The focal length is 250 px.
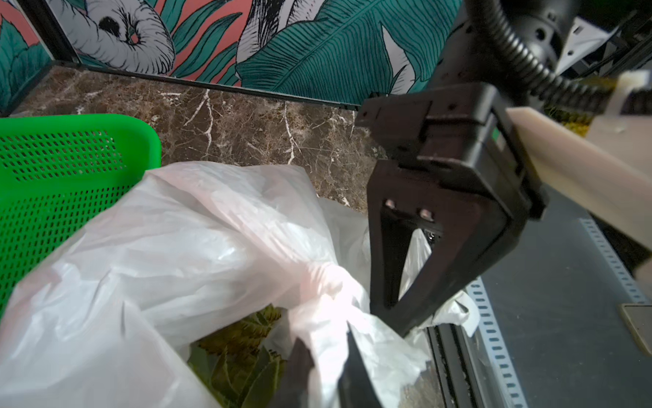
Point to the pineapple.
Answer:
[243,342]

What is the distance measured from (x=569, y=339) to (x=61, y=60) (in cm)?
112.3

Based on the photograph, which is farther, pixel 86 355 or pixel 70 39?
pixel 70 39

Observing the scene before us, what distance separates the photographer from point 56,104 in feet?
1.456

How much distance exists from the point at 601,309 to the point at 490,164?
621 mm

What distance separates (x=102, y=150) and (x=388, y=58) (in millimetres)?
592

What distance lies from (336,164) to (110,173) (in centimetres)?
38.4

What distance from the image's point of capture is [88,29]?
0.502 metres

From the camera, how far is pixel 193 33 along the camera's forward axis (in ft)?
1.699

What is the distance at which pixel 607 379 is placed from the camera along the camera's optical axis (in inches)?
16.18

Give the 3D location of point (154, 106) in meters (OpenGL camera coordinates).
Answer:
(-0.350, 0.188, -0.489)

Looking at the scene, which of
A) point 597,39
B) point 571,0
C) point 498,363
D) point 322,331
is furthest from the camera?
point 498,363

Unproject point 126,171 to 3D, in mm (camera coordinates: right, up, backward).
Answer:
(-315, 48, -381)

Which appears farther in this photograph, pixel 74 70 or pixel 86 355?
pixel 74 70

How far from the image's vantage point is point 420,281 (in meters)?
0.114

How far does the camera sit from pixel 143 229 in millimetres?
124

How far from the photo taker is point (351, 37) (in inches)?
21.22

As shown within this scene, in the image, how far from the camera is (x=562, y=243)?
0.527 m
